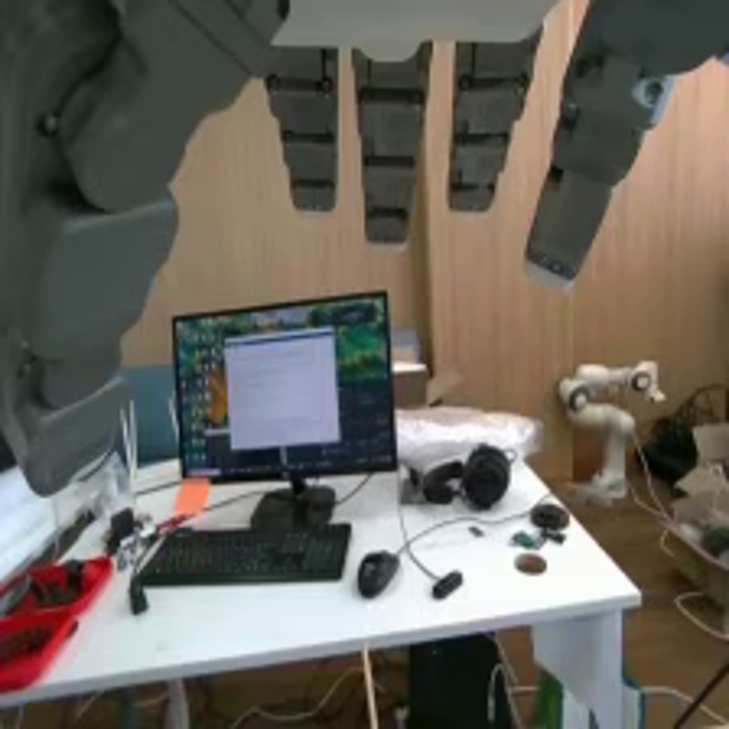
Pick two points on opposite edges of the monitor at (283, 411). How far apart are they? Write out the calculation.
Actual span ≈ 52.9 cm
Edge pixels: (181, 417), (392, 405)
Apparent span = √((392 - 181)² + (417 - 405)²) = 211 px
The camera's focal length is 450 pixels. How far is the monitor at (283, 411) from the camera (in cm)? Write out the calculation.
Depth = focal length · actual span / apparent span = 450 · 52.9 / 211 = 112.8 cm
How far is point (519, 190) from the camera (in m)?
2.557
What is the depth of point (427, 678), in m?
1.017
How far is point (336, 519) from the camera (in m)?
1.076
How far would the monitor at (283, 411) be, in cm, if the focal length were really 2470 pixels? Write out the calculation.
Depth = focal length · actual span / apparent span = 2470 · 52.9 / 211 = 619.3 cm
